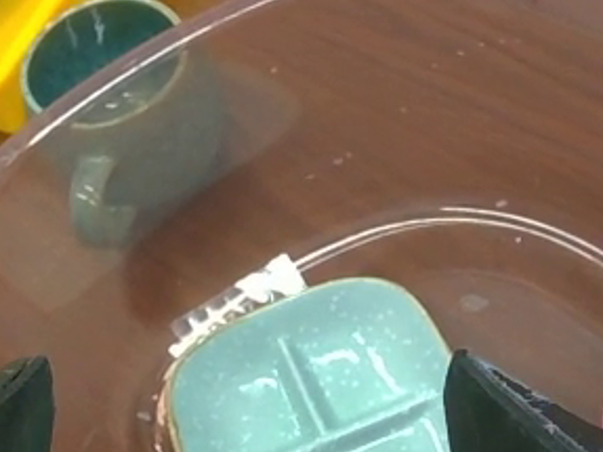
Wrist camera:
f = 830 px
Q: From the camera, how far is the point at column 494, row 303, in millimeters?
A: Approximately 428 mm
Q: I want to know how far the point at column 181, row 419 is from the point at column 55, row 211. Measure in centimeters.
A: Approximately 11.9 cm
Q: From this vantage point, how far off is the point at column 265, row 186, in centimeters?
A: Approximately 40.8 cm
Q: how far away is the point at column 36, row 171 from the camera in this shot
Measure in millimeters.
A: Approximately 313 mm
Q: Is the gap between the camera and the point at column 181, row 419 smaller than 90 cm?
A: Yes
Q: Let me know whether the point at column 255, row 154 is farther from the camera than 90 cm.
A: No
